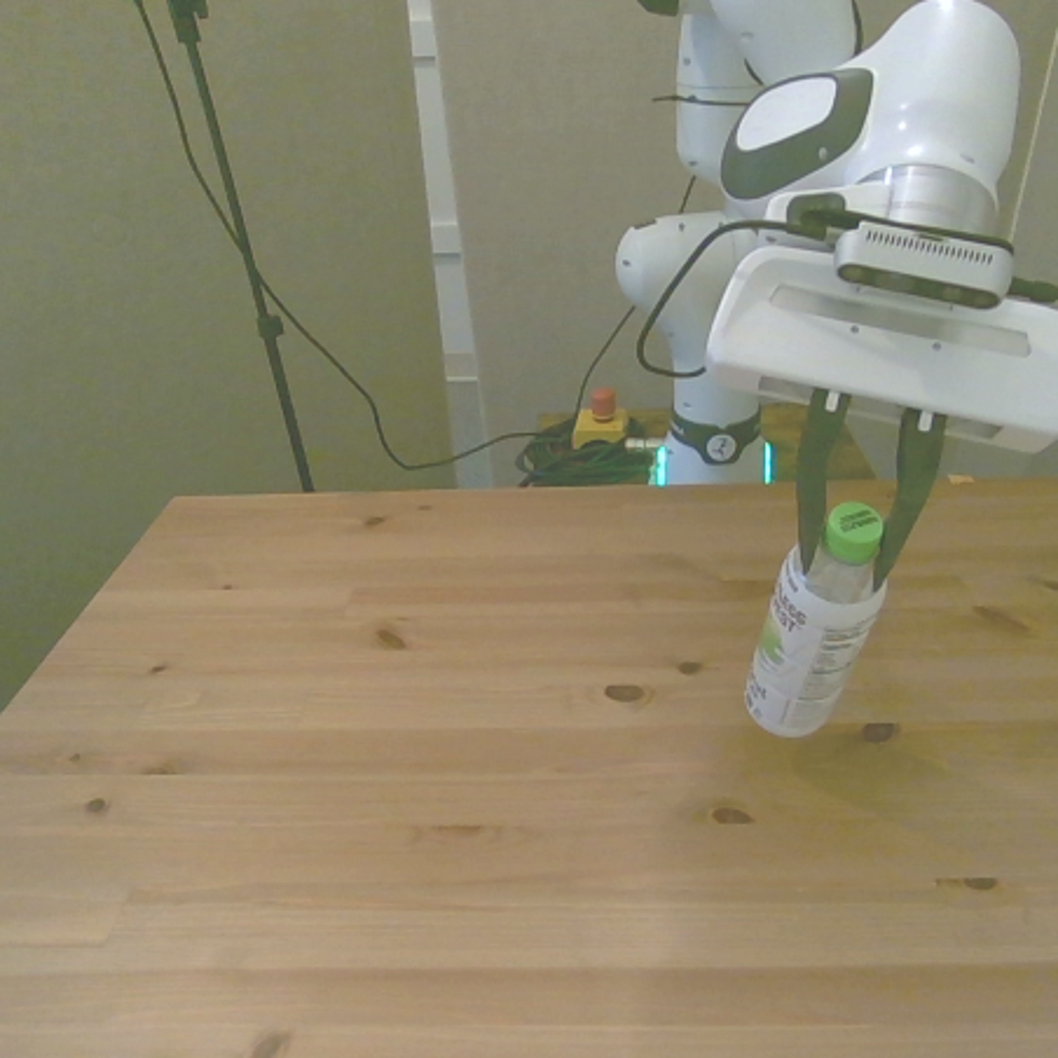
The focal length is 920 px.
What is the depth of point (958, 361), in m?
0.497
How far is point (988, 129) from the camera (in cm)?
50.8
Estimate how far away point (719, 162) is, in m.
0.597
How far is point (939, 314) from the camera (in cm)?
50.7
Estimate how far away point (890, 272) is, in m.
0.501
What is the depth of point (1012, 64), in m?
0.521
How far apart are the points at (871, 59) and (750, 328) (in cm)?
19.2
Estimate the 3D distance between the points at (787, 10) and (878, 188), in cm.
26.7
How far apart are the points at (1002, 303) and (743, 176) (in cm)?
17.8
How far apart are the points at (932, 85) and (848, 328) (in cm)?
14.4
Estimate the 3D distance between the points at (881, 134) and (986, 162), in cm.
6.0
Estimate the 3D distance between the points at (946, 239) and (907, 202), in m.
0.030
